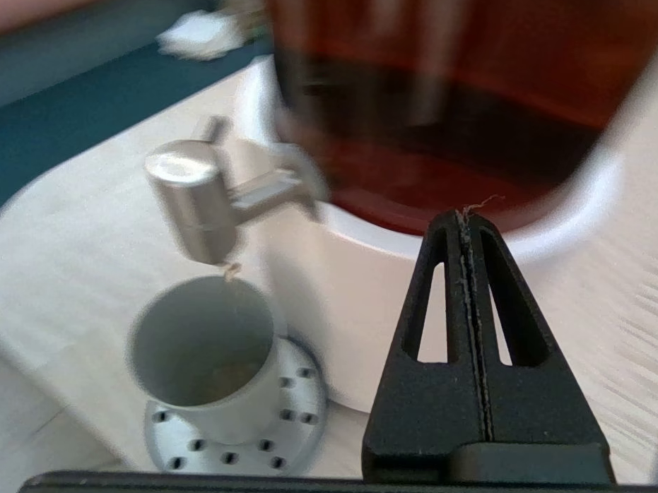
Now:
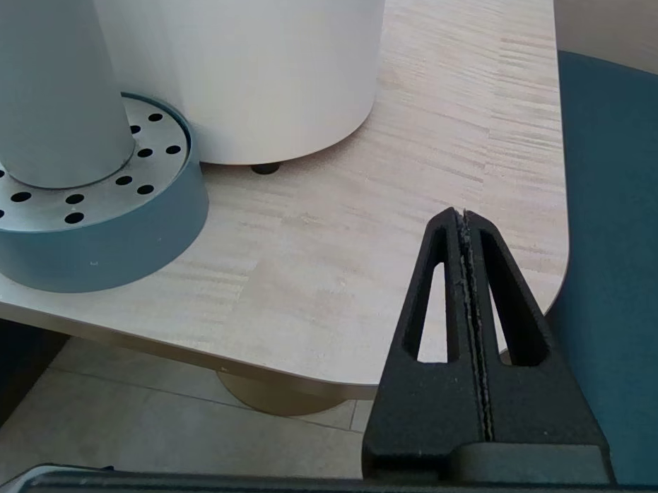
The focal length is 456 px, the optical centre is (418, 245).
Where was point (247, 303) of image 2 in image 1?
out of view
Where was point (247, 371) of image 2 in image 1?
out of view
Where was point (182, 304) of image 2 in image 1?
out of view
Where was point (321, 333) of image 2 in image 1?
out of view
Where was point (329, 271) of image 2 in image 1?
out of view
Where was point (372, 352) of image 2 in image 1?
out of view
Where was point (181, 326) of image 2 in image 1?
out of view
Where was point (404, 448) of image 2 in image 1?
on the gripper
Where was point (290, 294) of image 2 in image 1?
out of view
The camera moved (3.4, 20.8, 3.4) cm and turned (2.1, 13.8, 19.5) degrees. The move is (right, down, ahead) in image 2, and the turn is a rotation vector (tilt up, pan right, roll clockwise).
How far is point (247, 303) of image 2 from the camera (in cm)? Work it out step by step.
In image 1: out of view, so can't triangulate
Estimated depth ≈ 24.0 cm
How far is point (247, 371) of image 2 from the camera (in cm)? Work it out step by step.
In image 1: out of view, so can't triangulate
Estimated depth ≈ 22.6 cm
